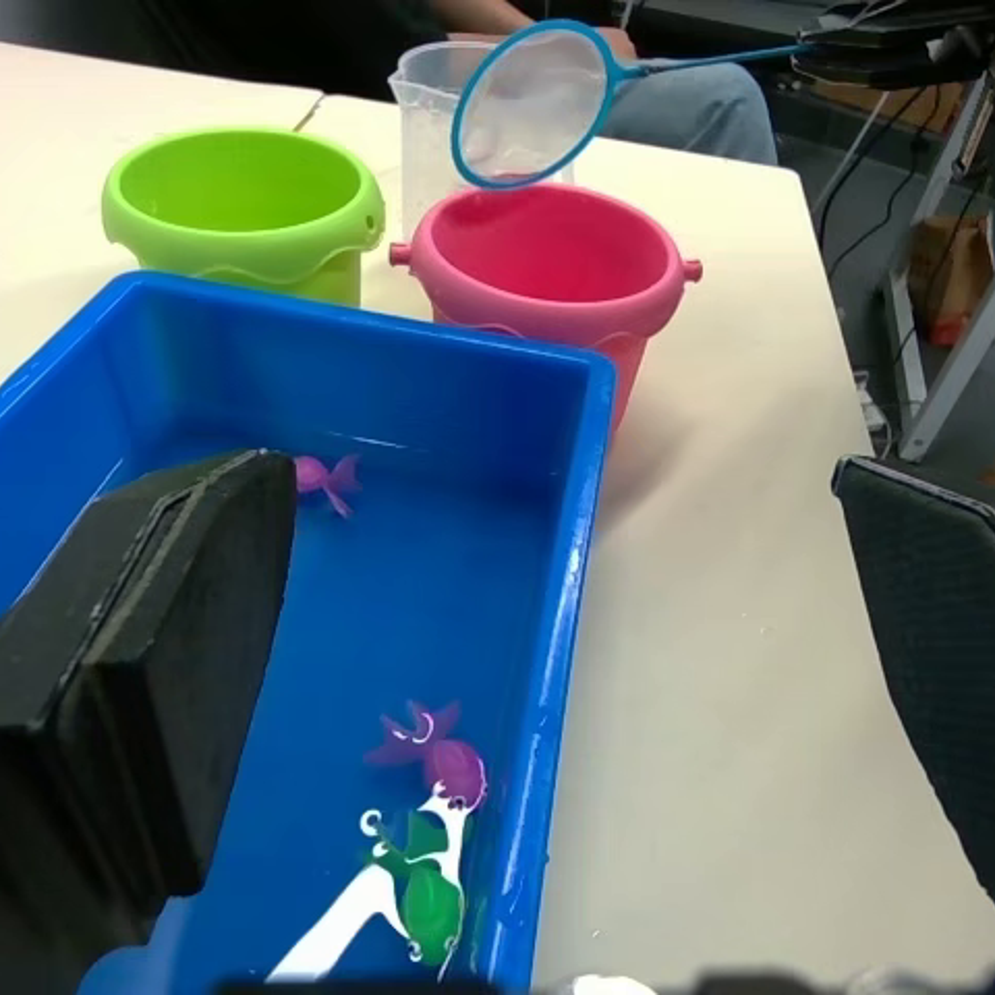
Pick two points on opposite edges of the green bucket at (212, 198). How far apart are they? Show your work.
Actual size ≈ 12.0 cm
Opposite edges: (108, 179), (383, 230)
Apparent size = √((383 - 108)² + (230 - 179)²) = 280 px
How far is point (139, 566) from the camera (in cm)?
6.5
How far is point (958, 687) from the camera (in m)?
0.076
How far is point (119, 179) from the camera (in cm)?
35.6
